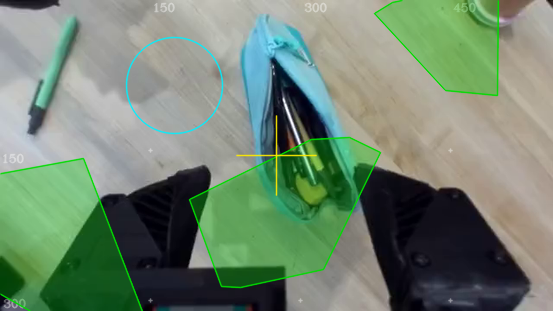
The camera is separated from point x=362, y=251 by 0.398 m.
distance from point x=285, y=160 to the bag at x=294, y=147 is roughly 0.018 m
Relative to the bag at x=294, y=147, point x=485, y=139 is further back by 0.057 m.
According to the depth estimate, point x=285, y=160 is 0.364 m from the camera.
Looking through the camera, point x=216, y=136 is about 0.386 m away.
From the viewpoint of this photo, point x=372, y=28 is 0.409 m away.
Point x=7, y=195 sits 0.362 m from the camera.
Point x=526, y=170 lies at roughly 0.422 m from the camera.
